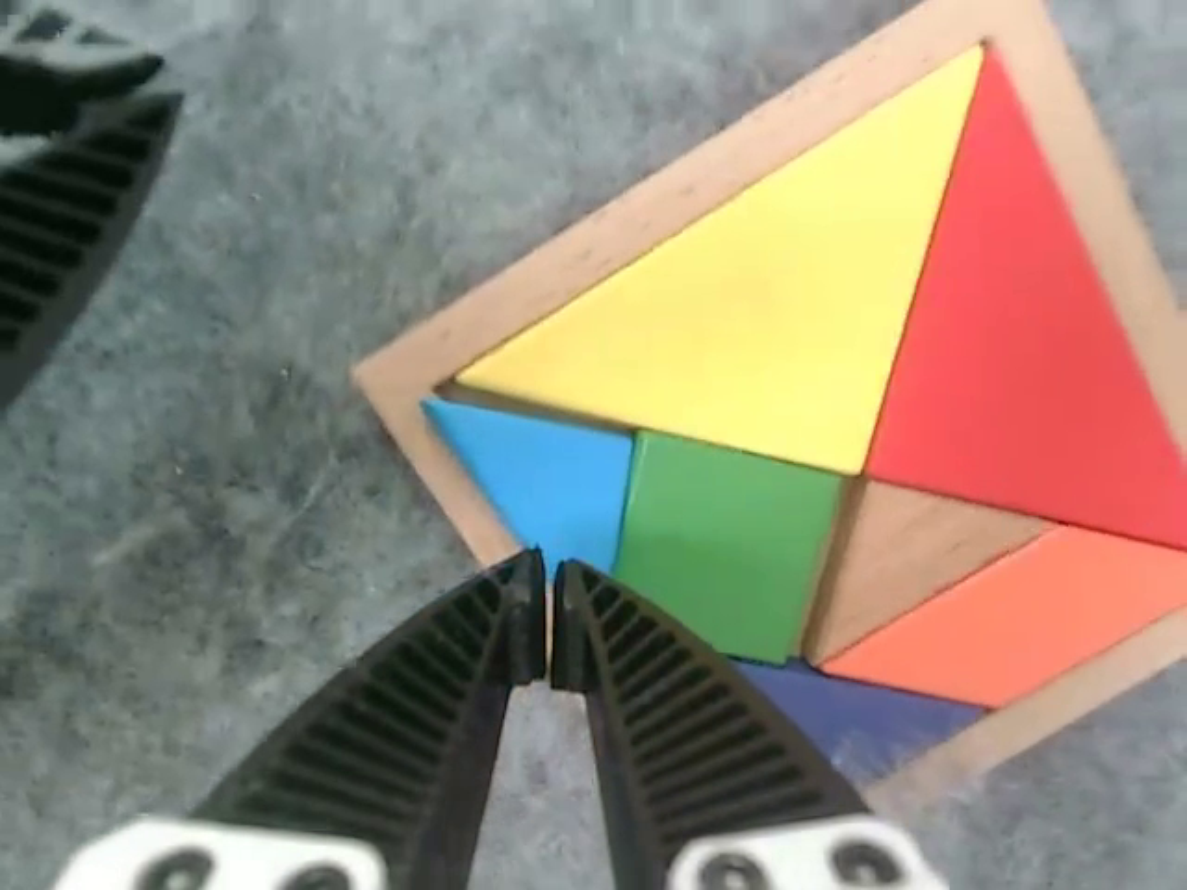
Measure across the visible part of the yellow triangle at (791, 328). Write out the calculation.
Real size: about 4.6 cm
Opposite edges: (716, 210), (867, 448)
Size in the image = sqrt((867 - 716)^2 + (448 - 210)^2) = 282 px
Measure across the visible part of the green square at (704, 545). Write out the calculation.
Real size: about 3.5 cm
Opposite edges: (623, 527), (818, 572)
Size in the image = sqrt((818 - 623)^2 + (572 - 527)^2) = 200 px
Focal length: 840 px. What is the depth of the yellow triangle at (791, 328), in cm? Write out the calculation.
Distance = focal length * real size / size in the image = 840 * 4.6 / 282 = 13.7 cm
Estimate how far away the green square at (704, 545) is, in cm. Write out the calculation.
Distance = focal length * real size / size in the image = 840 * 3.5 / 200 = 14.7 cm
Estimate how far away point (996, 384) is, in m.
0.139
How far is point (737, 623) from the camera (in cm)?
14.5
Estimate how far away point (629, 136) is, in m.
0.137
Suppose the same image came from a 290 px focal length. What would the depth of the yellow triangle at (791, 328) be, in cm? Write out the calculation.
Distance = focal length * real size / size in the image = 290 * 4.6 / 282 = 4.7 cm
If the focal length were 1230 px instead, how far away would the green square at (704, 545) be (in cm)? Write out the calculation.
Distance = focal length * real size / size in the image = 1230 * 3.5 / 200 = 21.5 cm
